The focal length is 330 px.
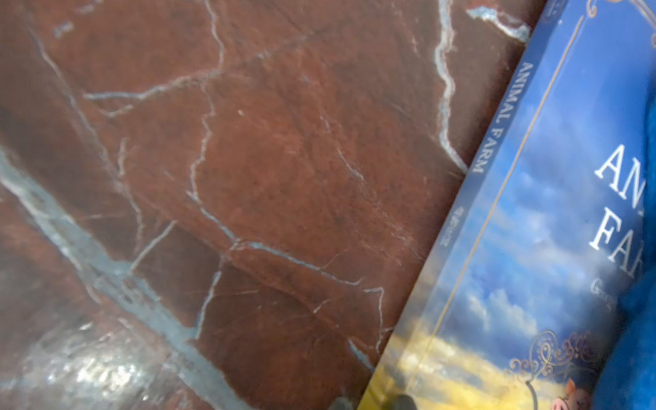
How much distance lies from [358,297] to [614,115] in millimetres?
103

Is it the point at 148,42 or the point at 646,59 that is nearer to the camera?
the point at 148,42

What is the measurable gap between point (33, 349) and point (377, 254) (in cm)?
8.3

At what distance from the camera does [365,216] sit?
0.095 meters

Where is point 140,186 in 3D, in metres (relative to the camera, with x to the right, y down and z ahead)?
(-0.043, -0.004, 0.084)

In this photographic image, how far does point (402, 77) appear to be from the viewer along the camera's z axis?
0.309ft

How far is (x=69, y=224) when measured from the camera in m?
0.081

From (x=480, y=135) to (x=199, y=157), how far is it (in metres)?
0.081

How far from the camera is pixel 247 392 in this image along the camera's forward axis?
9.1 centimetres

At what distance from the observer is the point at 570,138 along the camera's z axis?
0.321 ft

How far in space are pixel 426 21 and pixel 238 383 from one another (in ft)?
0.353

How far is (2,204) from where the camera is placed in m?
0.079

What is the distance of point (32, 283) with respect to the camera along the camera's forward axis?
8.1 cm

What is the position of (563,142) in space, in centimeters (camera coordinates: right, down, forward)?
(7.5, -1.9, 9.7)

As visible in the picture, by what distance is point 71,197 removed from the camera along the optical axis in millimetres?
81

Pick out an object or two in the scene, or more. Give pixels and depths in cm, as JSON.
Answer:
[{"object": "Animal Farm book", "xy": [514, 264], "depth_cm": 9.6}]
